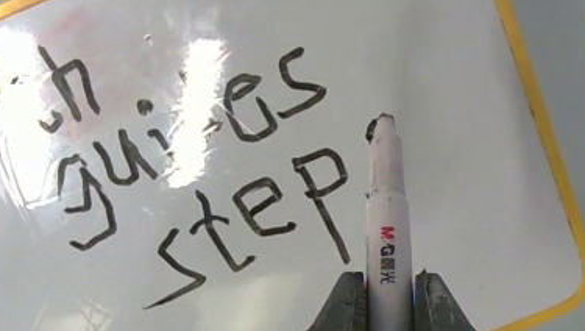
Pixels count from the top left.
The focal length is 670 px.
The camera depth at the spot at x=141, y=249 is 29.2 centimeters.
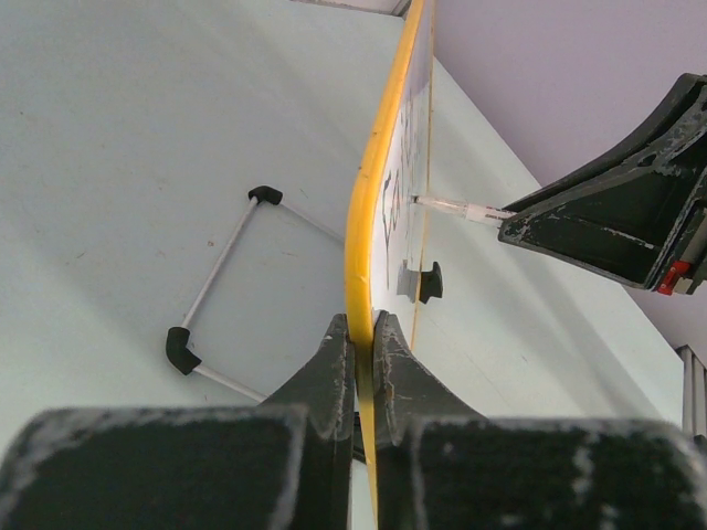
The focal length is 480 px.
The camera depth at the spot at x=157, y=183 is 31.2 centimeters.
